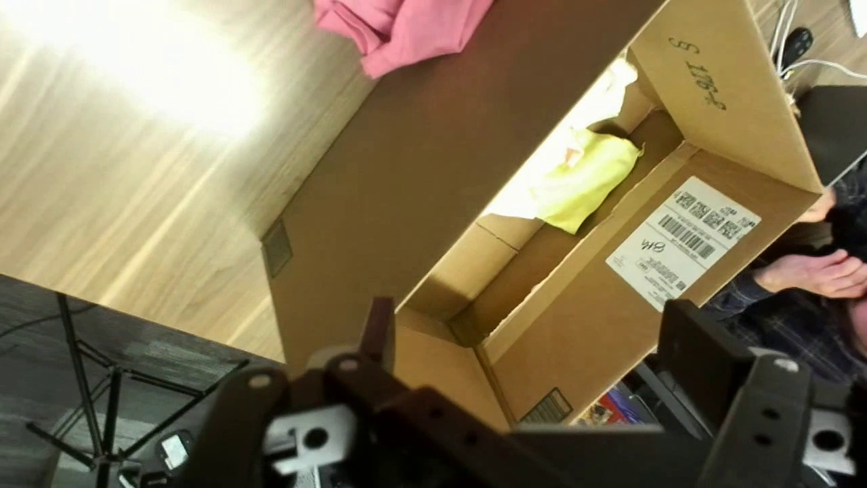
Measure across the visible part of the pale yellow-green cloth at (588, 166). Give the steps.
Physical size ≈ 15.1 cm
Edges: (549, 223), (611, 135)
Size in the image = √((611 − 549)² + (223 − 135)²) = 108 px
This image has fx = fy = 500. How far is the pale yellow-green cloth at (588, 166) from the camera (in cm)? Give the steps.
Depth = focal length × physical size ÷ size in the image = 500 × 15.1 ÷ 108 = 69.9 cm
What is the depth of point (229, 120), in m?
0.517
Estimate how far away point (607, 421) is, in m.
0.842
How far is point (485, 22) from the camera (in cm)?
44.1
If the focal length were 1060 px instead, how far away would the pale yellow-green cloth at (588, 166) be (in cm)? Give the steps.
Depth = focal length × physical size ÷ size in the image = 1060 × 15.1 ÷ 108 = 148.2 cm
